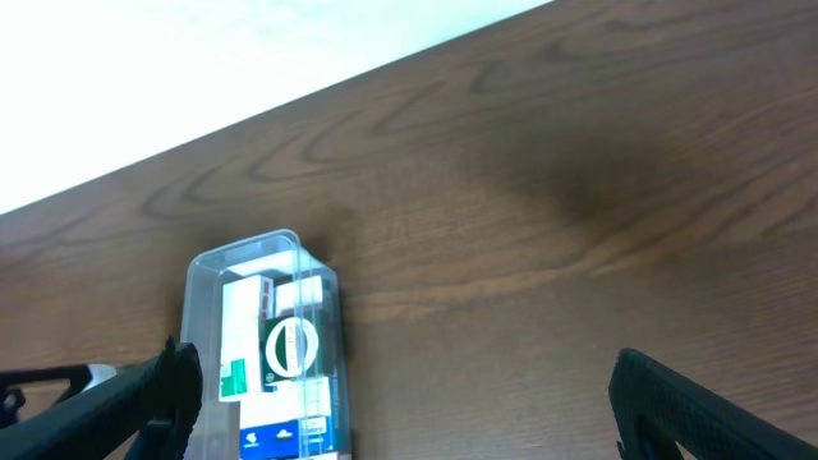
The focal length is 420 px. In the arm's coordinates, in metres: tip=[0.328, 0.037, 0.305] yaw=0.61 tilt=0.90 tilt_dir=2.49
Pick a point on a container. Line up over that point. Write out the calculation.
Container: pixel (302, 385)
Going straight down, the gripper lands at: (534, 402)
Gap right in the picture ≈ -0.208 m
Gap up in the picture ≈ 0.013 m
Picture right, in the arm's axes = (cos(yaw), sin(yaw)) = (cos(0.61), sin(0.61)) = (0.820, 0.573)
Picture up, in the arm's axes = (-sin(yaw), cos(yaw)) = (-0.573, 0.820)
Move = gap right · picture right + gap up · picture up = -0.208 · (0.820, 0.573) + 0.013 · (-0.573, 0.820) = (-0.178, -0.109) m
Target = tip + move = (0.328, 0.037) + (-0.178, -0.109) = (0.150, -0.072) m
Length of the move = √((-0.178)² + (-0.109)²) = 0.209 m
Lined up to begin with (within 0.02 m)? 0.209 ≥ 0.02, so no
